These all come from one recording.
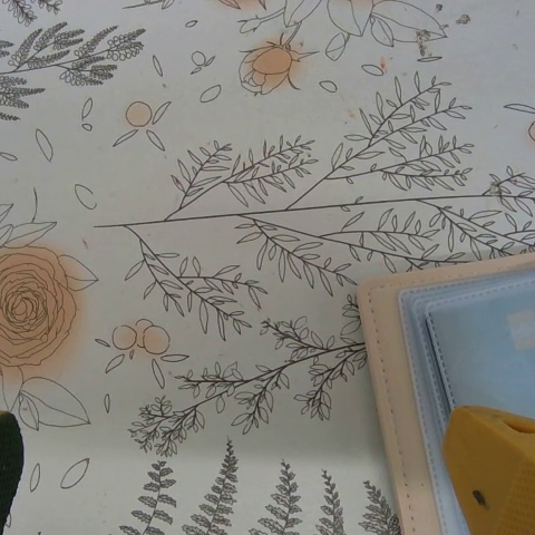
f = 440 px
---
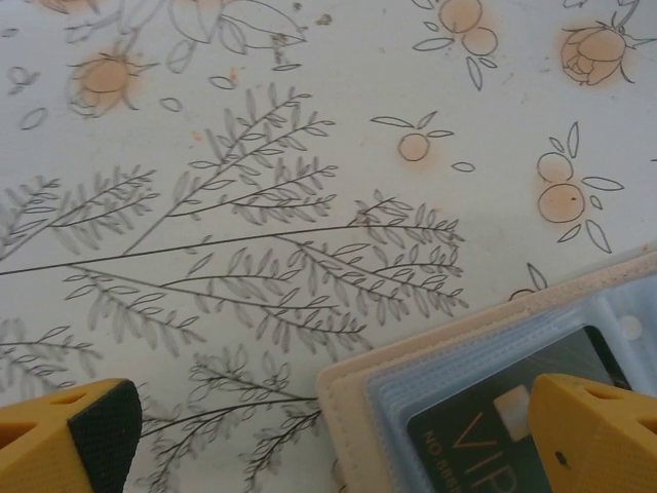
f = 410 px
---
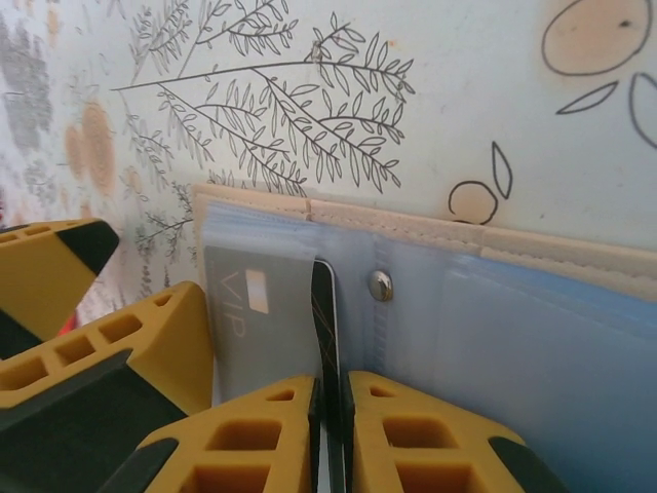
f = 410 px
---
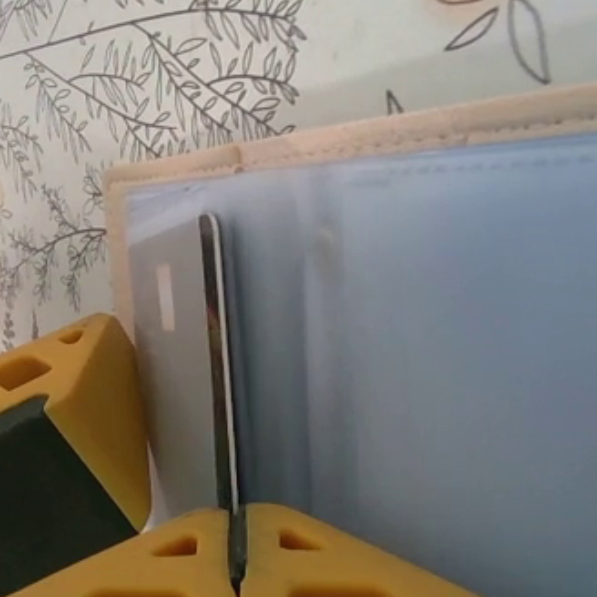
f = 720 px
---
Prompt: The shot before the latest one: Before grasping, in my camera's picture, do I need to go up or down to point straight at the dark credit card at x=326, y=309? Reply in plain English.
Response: Going by the hand-eye camera, the hand must shift toward the dark credit card at x=326, y=309 up.

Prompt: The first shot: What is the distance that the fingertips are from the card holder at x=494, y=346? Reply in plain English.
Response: The straight-line distance between the gripper tips and the card holder at x=494, y=346 is 9.0 cm.

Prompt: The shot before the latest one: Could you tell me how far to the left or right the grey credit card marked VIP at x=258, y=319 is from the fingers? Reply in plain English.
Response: To be in line with the grey credit card marked VIP at x=258, y=319, the fingertips should slide 2.1 cm to the left.

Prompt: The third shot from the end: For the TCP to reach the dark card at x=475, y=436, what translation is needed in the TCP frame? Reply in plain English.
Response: In the tool frame, the dark card at x=475, y=436 is offset from the fingertips by 3.4 cm to the right, 1.0 cm down and 0.3 cm back.

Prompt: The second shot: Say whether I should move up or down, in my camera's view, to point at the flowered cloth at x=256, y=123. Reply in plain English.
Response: For the jaws to point directly at the flowered cloth at x=256, y=123, the camera frame direction is up.

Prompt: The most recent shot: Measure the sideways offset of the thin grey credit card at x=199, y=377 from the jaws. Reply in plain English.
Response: The side-to-side move that centers the gripper on the thin grey credit card at x=199, y=377 is 0.7 cm to the left.

